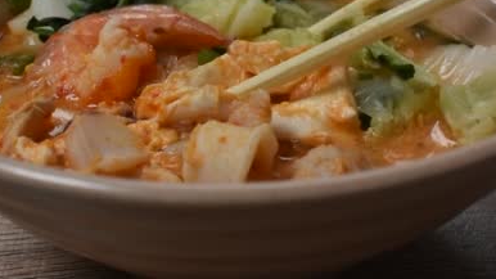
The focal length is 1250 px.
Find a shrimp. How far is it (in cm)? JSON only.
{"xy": [115, 52], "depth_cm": 33.1}
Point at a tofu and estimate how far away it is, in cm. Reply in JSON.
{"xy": [228, 152], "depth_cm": 27.8}
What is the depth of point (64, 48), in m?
0.344
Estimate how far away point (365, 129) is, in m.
0.323
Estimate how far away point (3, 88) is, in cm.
34.6
